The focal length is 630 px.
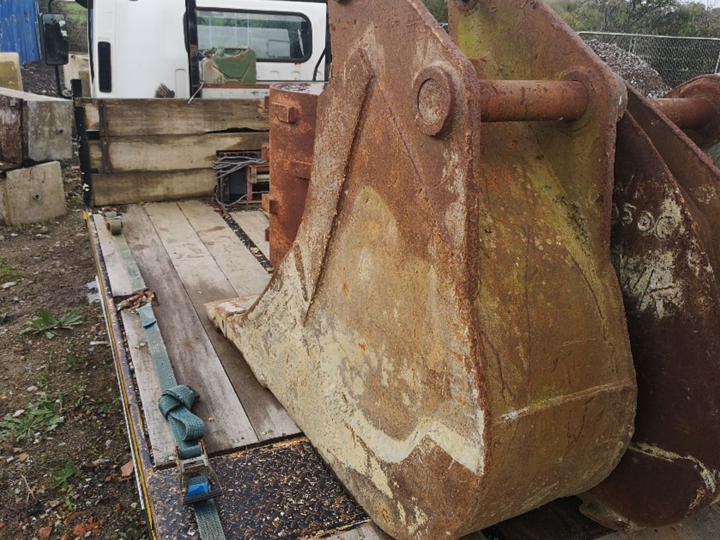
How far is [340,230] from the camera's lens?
180 centimetres

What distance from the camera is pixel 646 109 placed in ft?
4.97

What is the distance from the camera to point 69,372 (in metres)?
3.95

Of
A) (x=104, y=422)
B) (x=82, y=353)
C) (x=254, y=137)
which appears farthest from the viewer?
(x=254, y=137)

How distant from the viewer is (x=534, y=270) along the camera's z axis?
1.44 meters

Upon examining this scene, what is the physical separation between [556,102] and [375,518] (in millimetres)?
1177

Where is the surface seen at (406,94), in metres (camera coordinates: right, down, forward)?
(0.11, -0.41, 1.45)

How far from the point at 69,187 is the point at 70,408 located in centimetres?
470

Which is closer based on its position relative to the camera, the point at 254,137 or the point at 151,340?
the point at 151,340

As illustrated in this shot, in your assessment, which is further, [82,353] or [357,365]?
[82,353]

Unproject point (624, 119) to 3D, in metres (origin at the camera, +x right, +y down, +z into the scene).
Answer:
(0.63, -0.36, 1.50)

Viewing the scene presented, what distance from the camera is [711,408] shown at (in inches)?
55.4

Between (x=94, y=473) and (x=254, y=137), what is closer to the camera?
(x=94, y=473)

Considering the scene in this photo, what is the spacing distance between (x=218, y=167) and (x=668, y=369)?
13.0 feet

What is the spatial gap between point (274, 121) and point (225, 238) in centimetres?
150

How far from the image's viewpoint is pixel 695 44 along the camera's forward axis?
12.1 meters

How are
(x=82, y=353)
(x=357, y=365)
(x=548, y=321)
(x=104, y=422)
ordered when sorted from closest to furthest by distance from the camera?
(x=548, y=321), (x=357, y=365), (x=104, y=422), (x=82, y=353)

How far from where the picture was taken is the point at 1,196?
6.02m

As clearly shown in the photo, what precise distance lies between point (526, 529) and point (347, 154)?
3.83 feet

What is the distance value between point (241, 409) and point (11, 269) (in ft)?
13.0

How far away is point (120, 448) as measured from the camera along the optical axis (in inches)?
131

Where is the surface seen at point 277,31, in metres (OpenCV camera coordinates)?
(-0.75, -2.16, 5.66)

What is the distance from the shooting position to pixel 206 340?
9.27 ft
